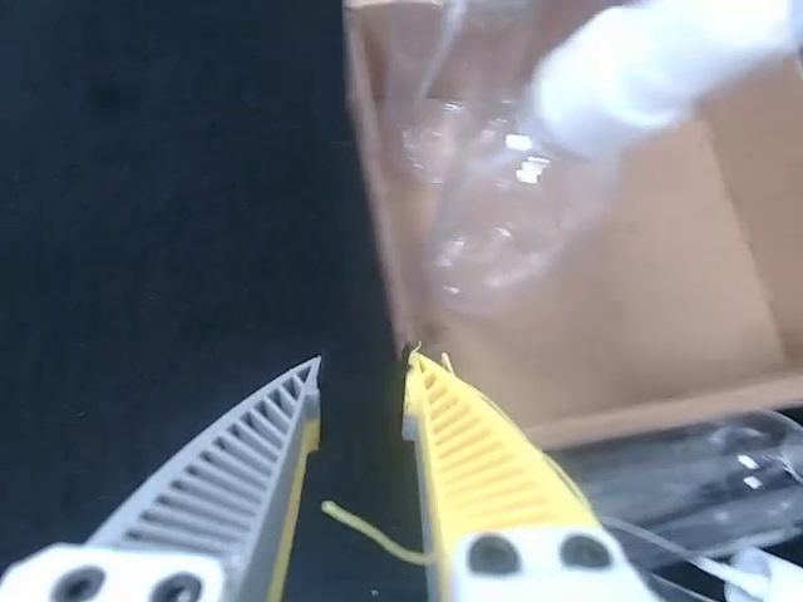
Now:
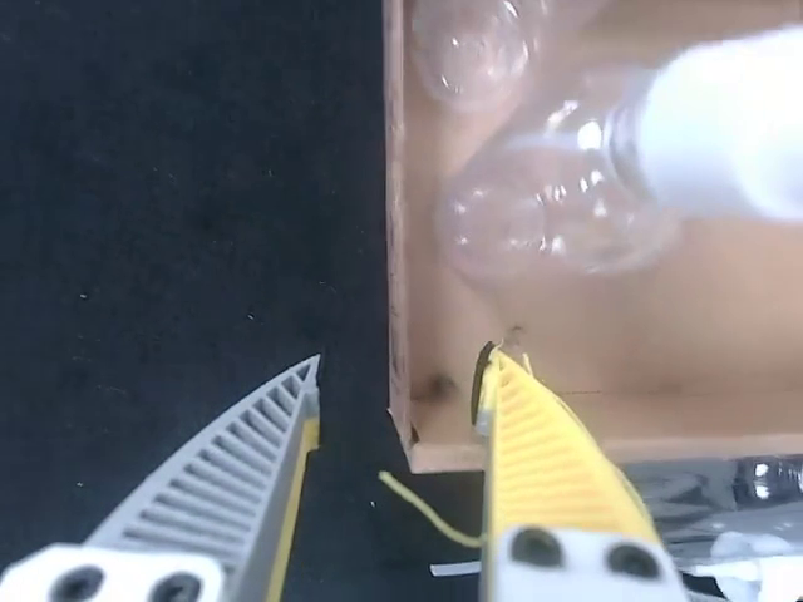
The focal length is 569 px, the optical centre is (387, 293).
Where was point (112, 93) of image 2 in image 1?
[137, 231]
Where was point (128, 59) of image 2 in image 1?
[152, 204]
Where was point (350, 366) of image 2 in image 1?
[350, 455]
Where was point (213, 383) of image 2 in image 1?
hidden
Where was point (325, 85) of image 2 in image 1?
[316, 213]
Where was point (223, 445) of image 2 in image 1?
on the gripper
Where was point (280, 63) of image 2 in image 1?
[278, 198]
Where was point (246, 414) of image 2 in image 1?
on the gripper
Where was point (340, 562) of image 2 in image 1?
out of view
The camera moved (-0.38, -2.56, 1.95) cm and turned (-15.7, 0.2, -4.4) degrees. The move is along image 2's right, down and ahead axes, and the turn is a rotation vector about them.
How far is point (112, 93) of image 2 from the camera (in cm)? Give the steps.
Same point in image 1: (137, 231)
Lens distortion: small
Without the rotation = (137, 231) rotated by (15.7, -0.2, 4.4) degrees = (128, 43)
Parallax in y = 43 - 93 = -50 px
Pixels from centre = 43 - 293 = -250 px
Depth = (focal length × move down - pixels from centre × move ahead) / parallax = (569 × (-2.56) - (-250) × 1.95) / (-50) = (-1456.64 - (-487.5)) / (-50) = -969.14 / (-50) = 19.4 cm
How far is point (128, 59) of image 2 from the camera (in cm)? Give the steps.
Same point in image 1: (152, 204)
Lens distortion: small
Without the rotation = (152, 204) rotated by (15.7, -0.2, 4.4) degrees = (143, 12)
Parallax in y = 12 - 59 = -47 px
Pixels from centre = 12 - 293 = -281 px
Depth = (focal length × move down - pixels from centre × move ahead) / parallax = (569 × (-2.56) - (-281) × 1.95) / (-47) = (-1456.64 - (-547.95)) / (-47) = -908.69 / (-47) = 19.3 cm
